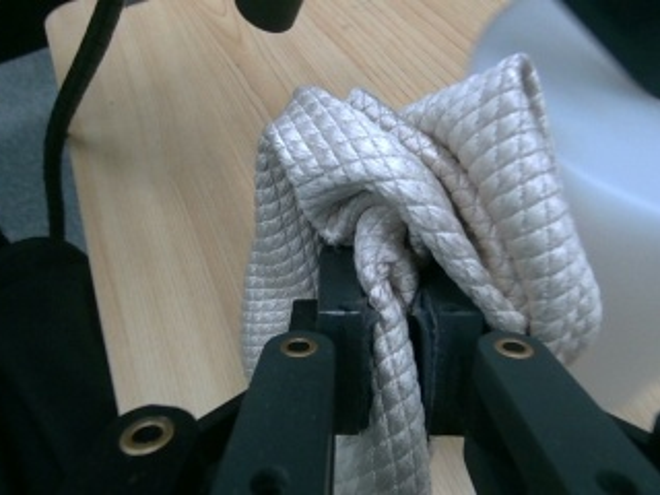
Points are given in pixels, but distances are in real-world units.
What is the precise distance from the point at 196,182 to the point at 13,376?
132 mm

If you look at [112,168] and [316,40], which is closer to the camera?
[112,168]

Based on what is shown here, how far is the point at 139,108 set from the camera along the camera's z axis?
0.949ft

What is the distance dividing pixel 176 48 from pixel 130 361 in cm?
23.2

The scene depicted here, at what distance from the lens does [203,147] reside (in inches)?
10.35

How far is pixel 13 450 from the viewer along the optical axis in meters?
0.201

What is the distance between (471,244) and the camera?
84 mm

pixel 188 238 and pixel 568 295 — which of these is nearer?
pixel 568 295

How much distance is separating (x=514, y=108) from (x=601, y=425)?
0.050m

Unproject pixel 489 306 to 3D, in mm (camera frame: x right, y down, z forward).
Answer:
(29, 11, 81)

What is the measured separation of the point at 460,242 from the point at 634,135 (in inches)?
1.42

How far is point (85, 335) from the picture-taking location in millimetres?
231

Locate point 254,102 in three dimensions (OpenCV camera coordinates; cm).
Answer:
(-4.7, -9.1, 28.0)

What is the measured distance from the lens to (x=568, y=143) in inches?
2.97

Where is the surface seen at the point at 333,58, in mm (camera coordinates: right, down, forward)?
(2, -125, 295)

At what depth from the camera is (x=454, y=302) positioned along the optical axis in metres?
0.080

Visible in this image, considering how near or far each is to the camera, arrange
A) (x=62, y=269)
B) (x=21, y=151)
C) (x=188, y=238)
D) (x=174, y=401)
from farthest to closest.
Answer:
(x=21, y=151) > (x=62, y=269) > (x=188, y=238) > (x=174, y=401)

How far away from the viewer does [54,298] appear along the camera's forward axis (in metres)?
0.246

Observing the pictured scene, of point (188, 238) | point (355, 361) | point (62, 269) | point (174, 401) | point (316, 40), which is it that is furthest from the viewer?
point (316, 40)

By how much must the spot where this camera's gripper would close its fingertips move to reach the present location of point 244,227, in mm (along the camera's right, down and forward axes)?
(-54, -18, 115)

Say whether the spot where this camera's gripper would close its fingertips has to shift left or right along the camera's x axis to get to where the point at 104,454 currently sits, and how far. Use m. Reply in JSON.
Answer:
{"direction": "left", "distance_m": 0.038}

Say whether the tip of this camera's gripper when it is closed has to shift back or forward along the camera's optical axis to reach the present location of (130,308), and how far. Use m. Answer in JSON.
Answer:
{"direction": "forward", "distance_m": 0.097}

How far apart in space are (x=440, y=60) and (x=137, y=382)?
0.249 meters

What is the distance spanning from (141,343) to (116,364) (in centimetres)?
1.3

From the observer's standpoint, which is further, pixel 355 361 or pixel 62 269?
pixel 62 269

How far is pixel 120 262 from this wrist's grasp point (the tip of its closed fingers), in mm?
161

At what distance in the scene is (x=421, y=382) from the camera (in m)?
0.081
